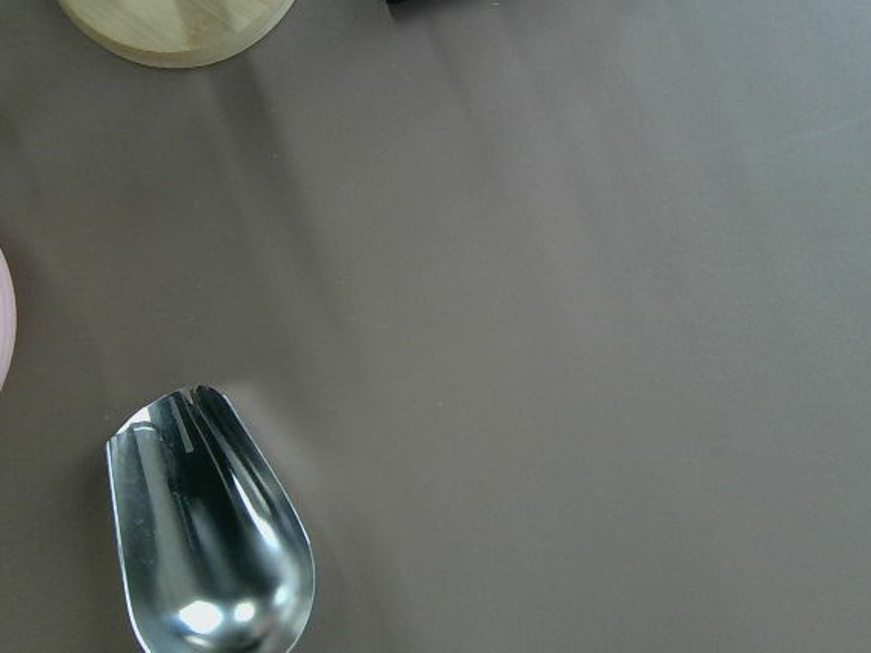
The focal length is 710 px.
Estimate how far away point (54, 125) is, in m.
0.395
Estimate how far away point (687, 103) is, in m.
0.390
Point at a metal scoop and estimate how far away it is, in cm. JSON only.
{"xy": [215, 553], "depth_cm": 36.4}
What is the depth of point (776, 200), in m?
0.388
